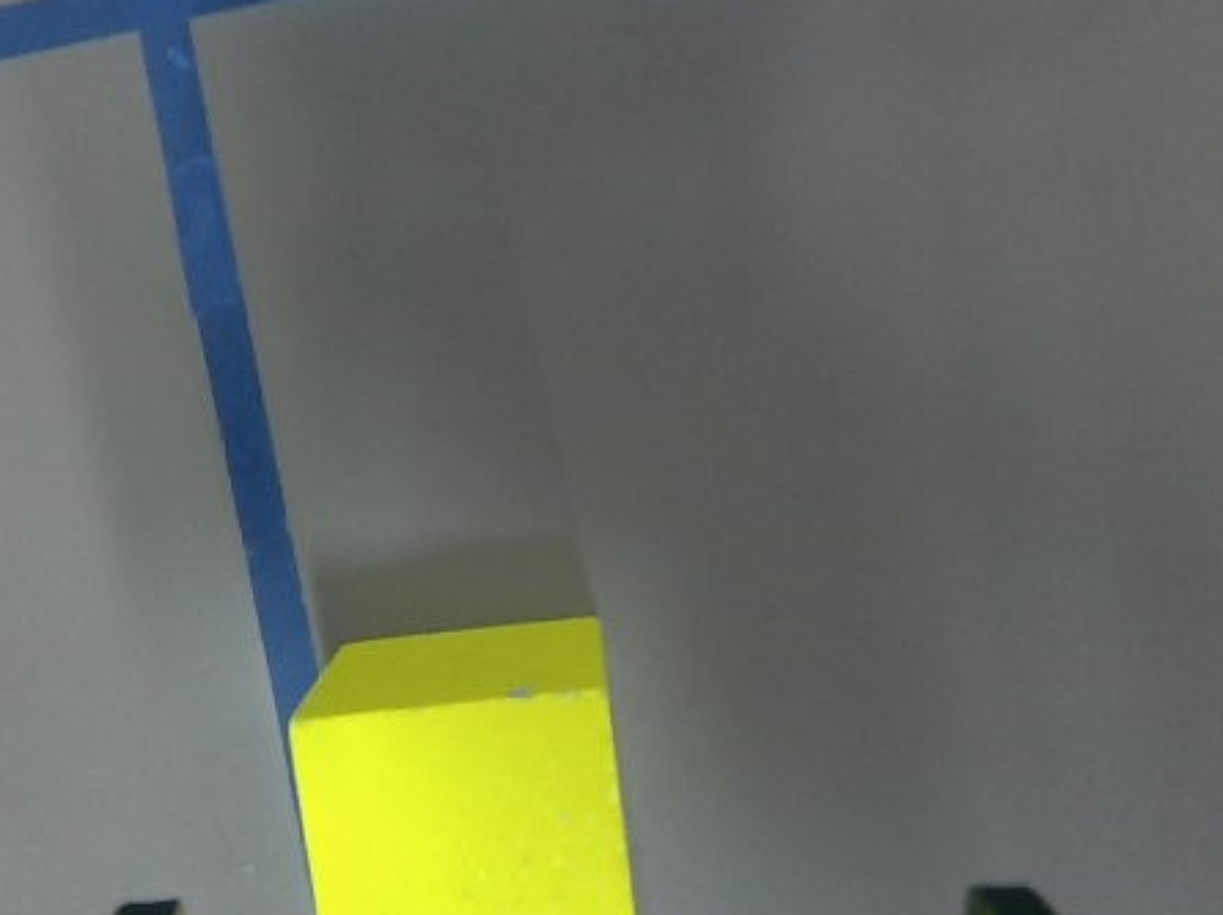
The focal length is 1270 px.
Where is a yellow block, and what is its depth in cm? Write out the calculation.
Location: (457, 784)
Opposite edges: (307, 836), (618, 801)
Span in pixels = √((618 − 307)² + (836 − 801)²) = 313 px
Physical span ≈ 5.0 cm
Depth = focal length × physical span ÷ span in pixels = 1270 × 5.0 ÷ 313 = 20.3 cm
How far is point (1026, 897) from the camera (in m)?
0.14
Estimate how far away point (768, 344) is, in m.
0.24
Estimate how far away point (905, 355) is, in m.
0.23
